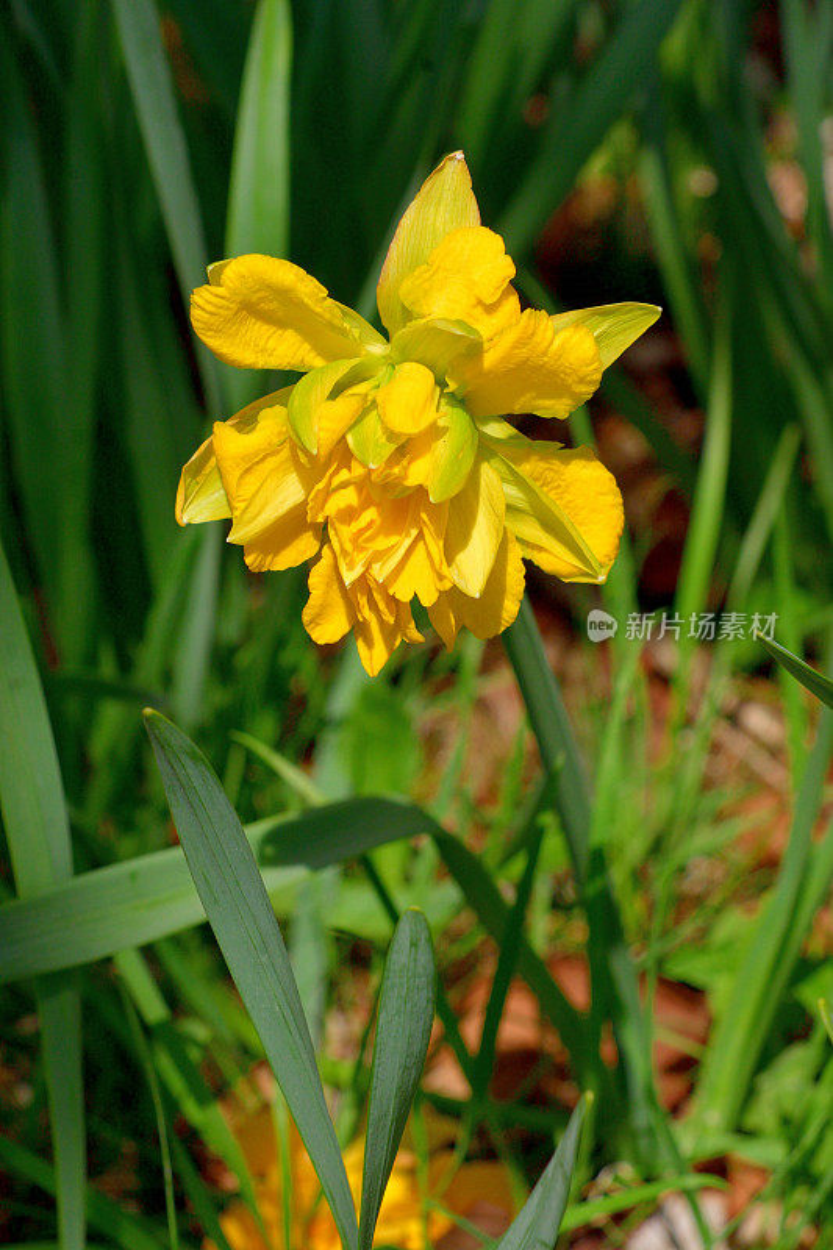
The depth of the yellow petal @ (425, 232) is 184 millimetres.
